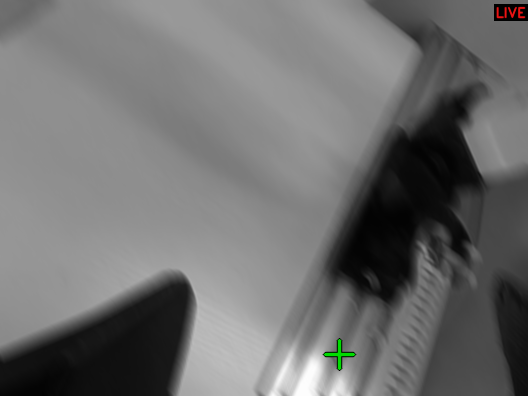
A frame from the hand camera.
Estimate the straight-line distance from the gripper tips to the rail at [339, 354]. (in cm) 31.2
